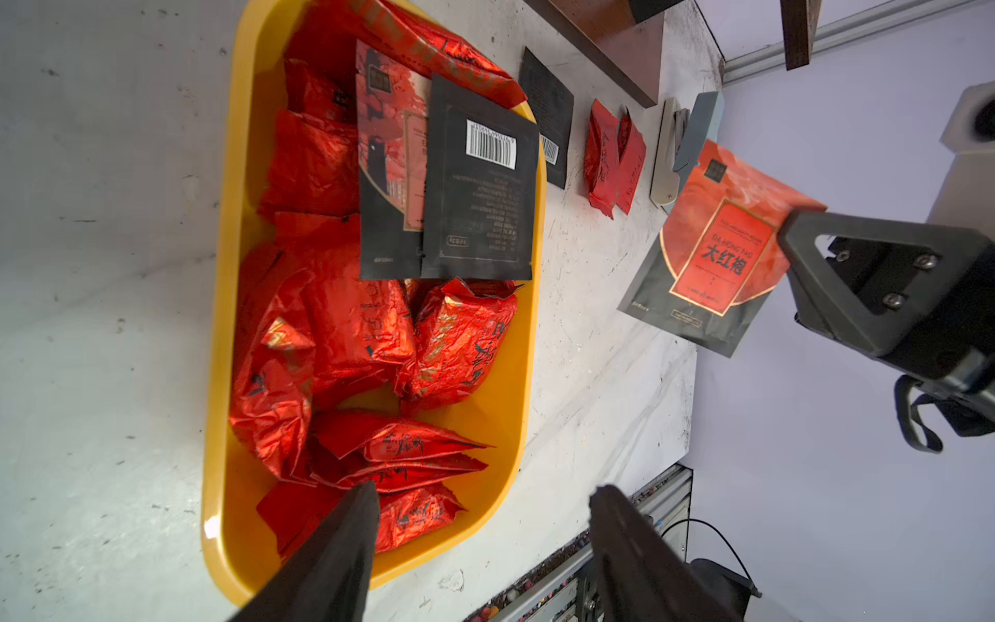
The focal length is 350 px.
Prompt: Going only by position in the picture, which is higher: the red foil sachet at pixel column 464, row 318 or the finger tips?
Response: the red foil sachet at pixel column 464, row 318

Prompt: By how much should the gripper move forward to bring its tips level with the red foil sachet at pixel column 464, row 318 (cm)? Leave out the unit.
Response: 10.9

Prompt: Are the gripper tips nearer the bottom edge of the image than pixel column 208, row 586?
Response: no

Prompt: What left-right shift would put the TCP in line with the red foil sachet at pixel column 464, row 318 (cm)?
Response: 1.4 left

